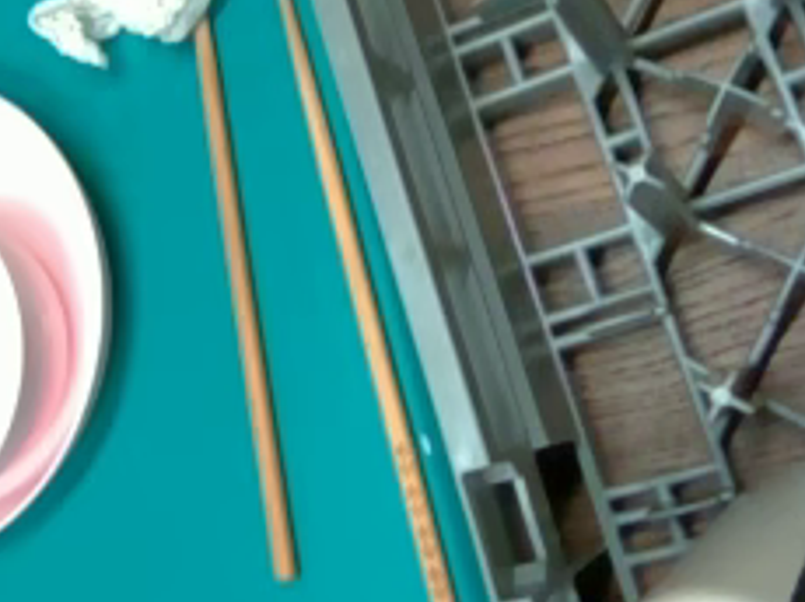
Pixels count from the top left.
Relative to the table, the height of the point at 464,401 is 10 cm.
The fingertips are 28 cm off the table.
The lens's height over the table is 37 cm.
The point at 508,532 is 9 cm above the table.
